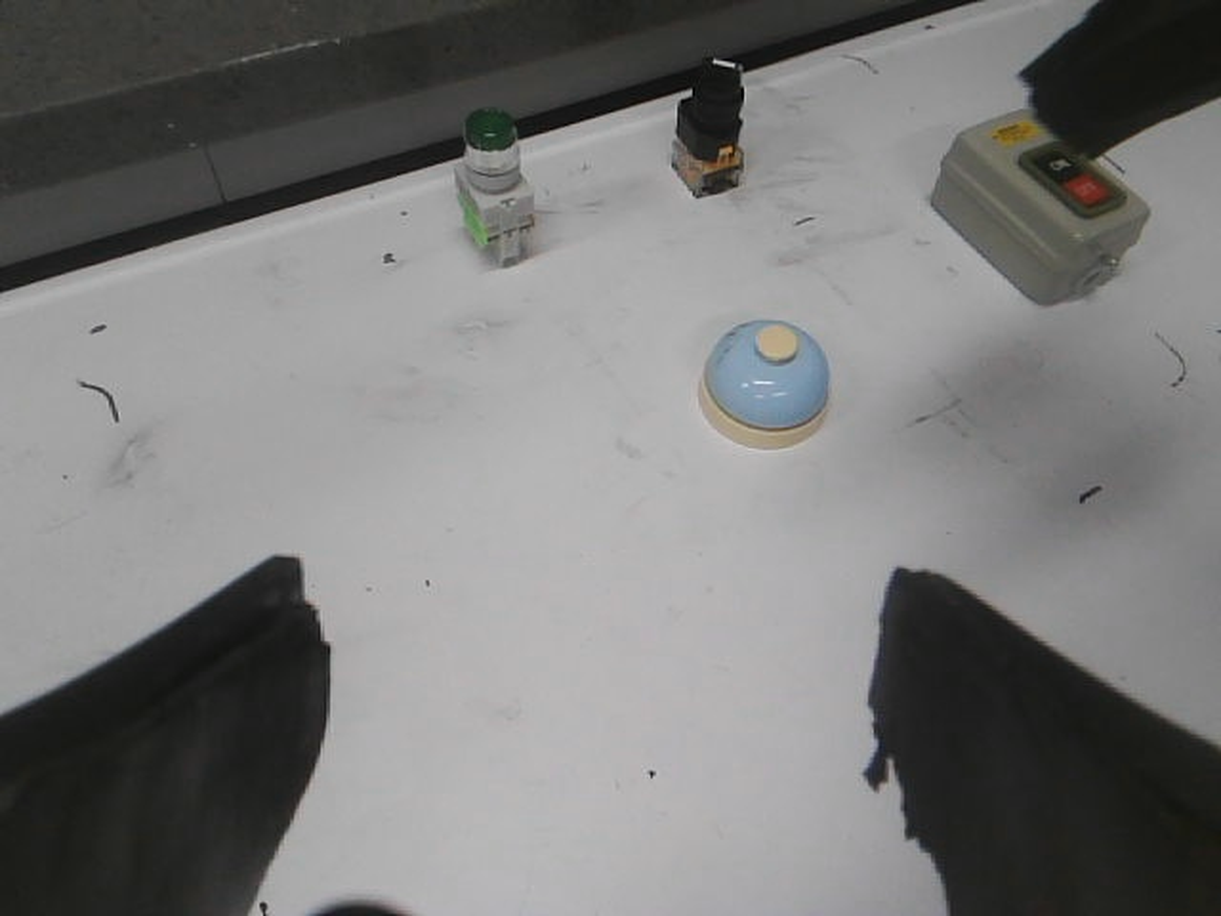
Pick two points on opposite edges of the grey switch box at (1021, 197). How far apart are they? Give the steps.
Physical span ≈ 10.9 cm
Opposite edges: (953, 145), (1116, 271)
Span in the image = √((1116 - 953)² + (271 - 145)²) = 206 px
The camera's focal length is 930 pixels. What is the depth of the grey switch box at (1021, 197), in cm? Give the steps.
Distance = focal length × physical span / span in the image = 930 × 10.9 / 206 = 49.2 cm
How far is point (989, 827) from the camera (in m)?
0.086
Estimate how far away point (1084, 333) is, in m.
0.497
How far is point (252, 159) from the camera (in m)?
0.496
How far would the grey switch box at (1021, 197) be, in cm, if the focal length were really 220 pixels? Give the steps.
Distance = focal length × physical span / span in the image = 220 × 10.9 / 206 = 11.6 cm
